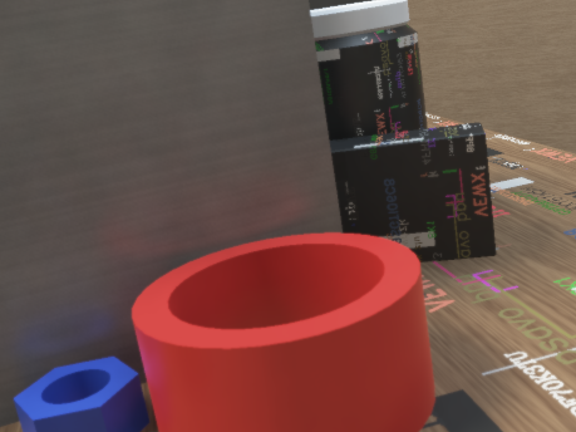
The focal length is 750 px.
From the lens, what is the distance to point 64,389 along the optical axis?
0.284m

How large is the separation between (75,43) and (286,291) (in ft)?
0.406

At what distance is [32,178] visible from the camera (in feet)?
0.921

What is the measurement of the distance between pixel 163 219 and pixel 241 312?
0.048m

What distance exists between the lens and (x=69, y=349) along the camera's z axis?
0.980ft

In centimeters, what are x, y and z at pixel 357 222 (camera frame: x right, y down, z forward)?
(3.6, 0.4, 38.9)

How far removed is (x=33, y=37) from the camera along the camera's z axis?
10.66 inches

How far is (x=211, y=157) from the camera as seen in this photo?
30.1cm

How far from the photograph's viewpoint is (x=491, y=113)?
283.3 centimetres

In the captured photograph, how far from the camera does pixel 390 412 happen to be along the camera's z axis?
233 millimetres

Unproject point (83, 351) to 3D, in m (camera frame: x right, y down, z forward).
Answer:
(-0.081, 0.053, 0.301)

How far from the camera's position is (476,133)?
36.6cm

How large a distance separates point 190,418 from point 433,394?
8.5 centimetres
